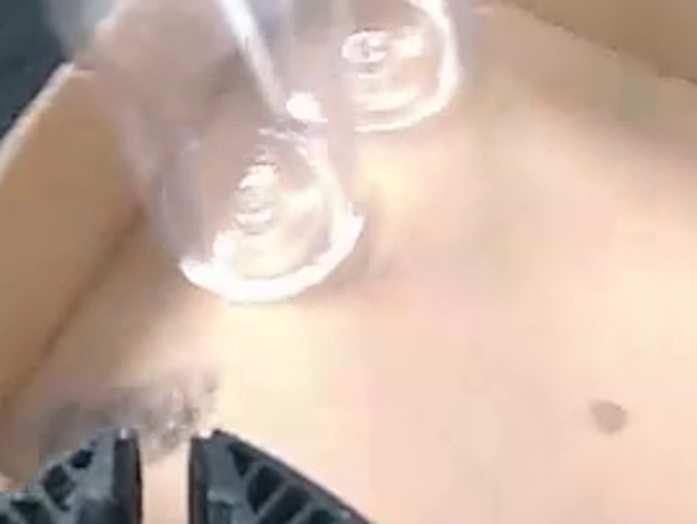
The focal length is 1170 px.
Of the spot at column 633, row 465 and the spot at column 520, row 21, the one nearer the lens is the spot at column 633, row 465.
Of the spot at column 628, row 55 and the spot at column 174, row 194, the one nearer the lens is the spot at column 174, row 194.
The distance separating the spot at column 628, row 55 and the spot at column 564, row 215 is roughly 1.4 inches.
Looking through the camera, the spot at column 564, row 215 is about 9.0 inches away.
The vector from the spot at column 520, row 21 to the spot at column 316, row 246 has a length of 2.5 inches.
